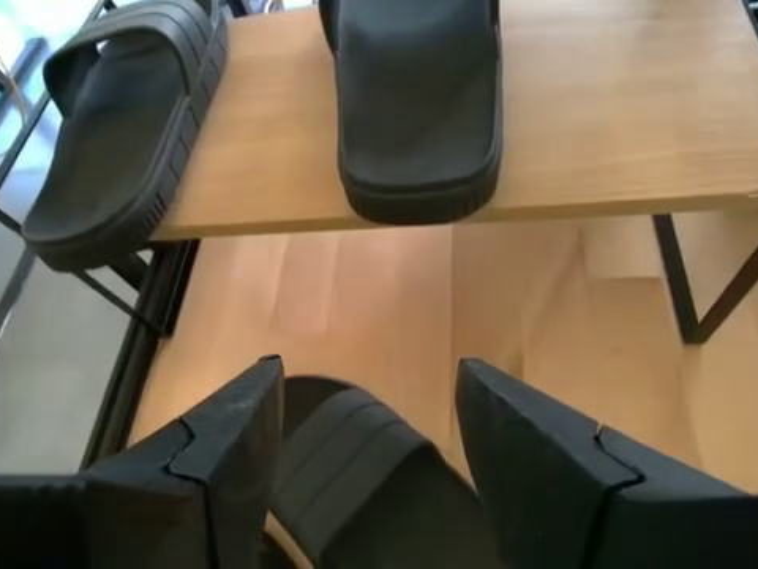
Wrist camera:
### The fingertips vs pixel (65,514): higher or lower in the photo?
higher

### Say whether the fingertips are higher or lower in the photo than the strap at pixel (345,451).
higher

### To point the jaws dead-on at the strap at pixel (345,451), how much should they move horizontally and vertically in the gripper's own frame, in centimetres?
0.2 centimetres right, then 13.2 centimetres down

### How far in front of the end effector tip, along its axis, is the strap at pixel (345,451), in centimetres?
14.8 centimetres

